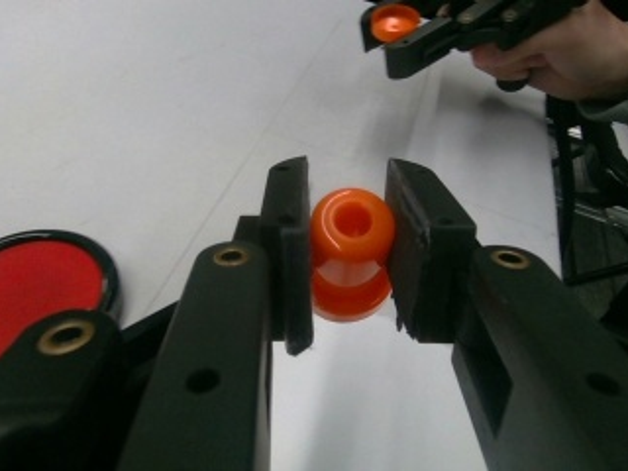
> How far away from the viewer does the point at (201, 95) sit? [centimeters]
The camera is 29.4 centimeters from the point at (201, 95).
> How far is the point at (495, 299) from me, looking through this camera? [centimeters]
Approximately 6.5 centimeters.
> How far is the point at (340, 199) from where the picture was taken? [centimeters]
I'd say 9.8 centimeters.
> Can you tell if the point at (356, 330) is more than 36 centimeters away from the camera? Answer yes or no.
No
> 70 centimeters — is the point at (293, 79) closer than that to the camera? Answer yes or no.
Yes
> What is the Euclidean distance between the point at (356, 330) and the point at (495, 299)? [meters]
Around 0.142 meters, point to point.
